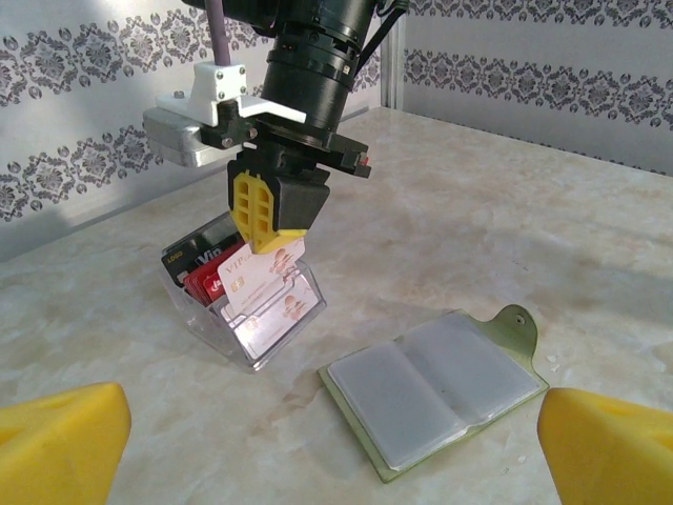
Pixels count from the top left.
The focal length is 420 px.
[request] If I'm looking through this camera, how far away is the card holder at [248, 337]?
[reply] about 358 millimetres
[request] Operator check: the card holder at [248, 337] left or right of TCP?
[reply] left
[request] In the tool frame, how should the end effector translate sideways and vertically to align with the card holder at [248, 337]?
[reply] left 72 millimetres / down 148 millimetres
